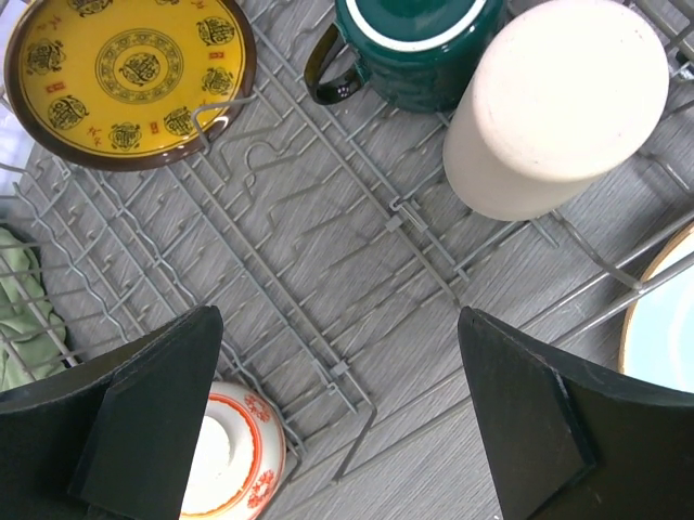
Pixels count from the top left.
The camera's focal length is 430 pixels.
Suppose wrapping paper unrolled sideways across the frame reached the teal mug first and the cup second. Which edge, right or left, did it start at?
=> left
Which direction, left or right as seen in the image, should the teal mug be nudged to get it farther from the cup?
=> left
